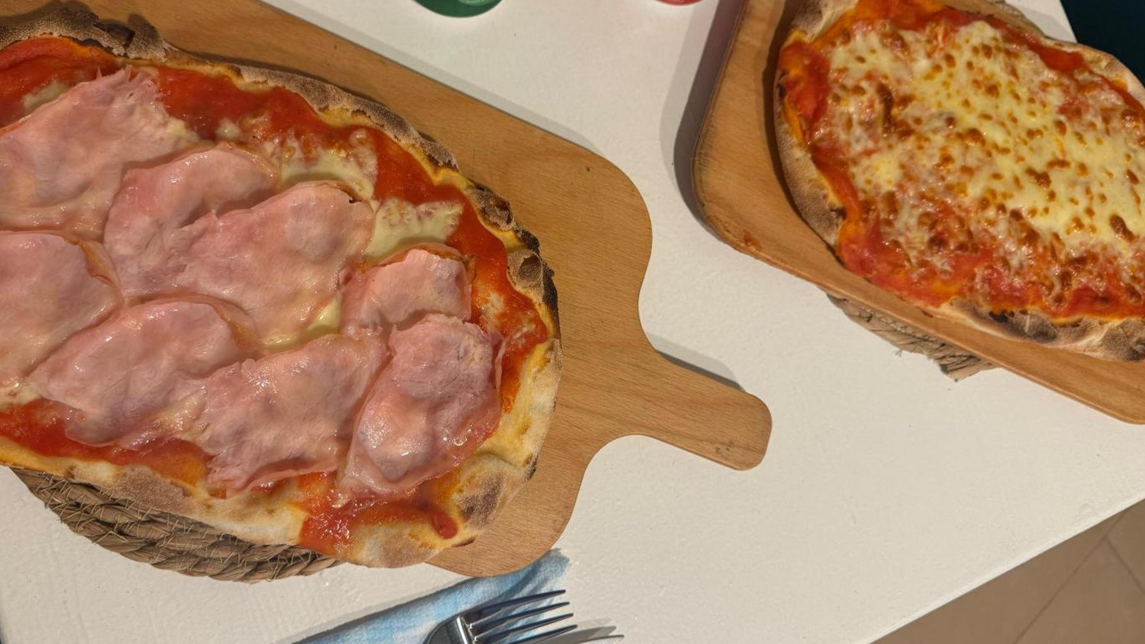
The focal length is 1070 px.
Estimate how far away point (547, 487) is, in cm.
54.4
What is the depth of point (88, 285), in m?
0.471
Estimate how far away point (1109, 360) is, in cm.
64.0
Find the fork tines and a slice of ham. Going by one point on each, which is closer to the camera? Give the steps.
Fork tines: pixel (513, 624), depth ~ 54.5 cm
Slice of ham: pixel (65, 156), depth ~ 47.9 cm
Comparison: 47.9 < 54.5
Closer: slice of ham
